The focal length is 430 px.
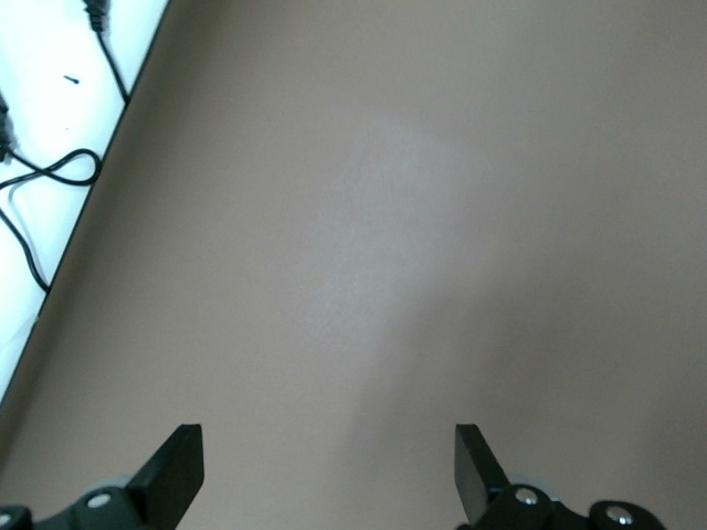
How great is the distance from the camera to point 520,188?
0.383 meters

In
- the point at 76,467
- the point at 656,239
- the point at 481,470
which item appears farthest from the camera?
the point at 76,467

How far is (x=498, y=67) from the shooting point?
1.273ft

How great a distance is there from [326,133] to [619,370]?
1.115 feet

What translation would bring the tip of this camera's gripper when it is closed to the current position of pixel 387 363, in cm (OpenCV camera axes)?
(3.8, 2.5, 23.3)

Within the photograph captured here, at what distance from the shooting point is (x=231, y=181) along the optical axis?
42.3 centimetres

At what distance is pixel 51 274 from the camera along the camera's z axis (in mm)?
452

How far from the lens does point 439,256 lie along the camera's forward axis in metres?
0.392

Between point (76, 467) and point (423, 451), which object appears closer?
point (423, 451)

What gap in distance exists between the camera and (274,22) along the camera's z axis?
42.0 cm

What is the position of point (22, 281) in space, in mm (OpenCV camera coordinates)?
(-356, 12, 452)

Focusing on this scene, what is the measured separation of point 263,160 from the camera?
1.374ft

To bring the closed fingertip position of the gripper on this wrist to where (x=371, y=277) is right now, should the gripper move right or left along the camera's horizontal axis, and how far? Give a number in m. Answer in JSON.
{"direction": "right", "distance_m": 0.024}

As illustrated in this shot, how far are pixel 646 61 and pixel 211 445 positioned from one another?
535mm

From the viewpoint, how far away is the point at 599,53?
0.376 meters

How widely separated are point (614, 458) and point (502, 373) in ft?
0.386

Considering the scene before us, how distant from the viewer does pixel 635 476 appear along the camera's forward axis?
364 millimetres

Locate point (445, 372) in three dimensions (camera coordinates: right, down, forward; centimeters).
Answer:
(8.1, 9.4, 39.0)

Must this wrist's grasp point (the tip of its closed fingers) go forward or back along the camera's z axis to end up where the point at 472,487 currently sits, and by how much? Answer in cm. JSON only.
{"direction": "back", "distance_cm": 4.0}

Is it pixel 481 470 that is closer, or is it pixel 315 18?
pixel 481 470

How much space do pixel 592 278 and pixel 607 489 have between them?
0.601 ft

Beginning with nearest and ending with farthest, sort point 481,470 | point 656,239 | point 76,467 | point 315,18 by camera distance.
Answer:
point 481,470 < point 656,239 < point 315,18 < point 76,467

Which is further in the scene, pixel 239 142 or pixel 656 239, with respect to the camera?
pixel 239 142

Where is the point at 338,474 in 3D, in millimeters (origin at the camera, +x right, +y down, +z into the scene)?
(-17, 193, 402)

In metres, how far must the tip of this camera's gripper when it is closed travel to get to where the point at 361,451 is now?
0.259

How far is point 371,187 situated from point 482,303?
0.147 meters

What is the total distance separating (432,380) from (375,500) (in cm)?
12.6
